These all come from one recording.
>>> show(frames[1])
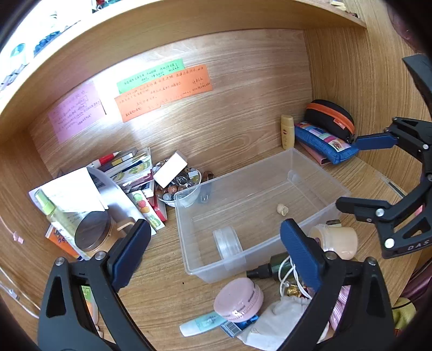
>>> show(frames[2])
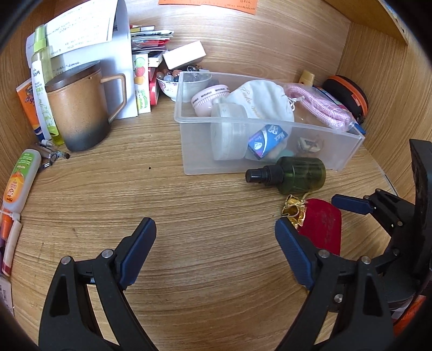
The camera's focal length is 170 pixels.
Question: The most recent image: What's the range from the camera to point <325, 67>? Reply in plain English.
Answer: 34.4 cm, roughly.

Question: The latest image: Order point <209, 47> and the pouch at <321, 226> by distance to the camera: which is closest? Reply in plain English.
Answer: The pouch at <321, 226>.

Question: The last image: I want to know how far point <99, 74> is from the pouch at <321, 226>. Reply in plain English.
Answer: I'd say 31.6 cm.

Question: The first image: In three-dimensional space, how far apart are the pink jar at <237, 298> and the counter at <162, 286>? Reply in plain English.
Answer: 15.0 cm

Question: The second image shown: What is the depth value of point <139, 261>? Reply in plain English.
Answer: I'd say 7.8 cm.

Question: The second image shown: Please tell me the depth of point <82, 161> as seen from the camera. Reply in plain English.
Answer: About 17.4 cm from the camera.

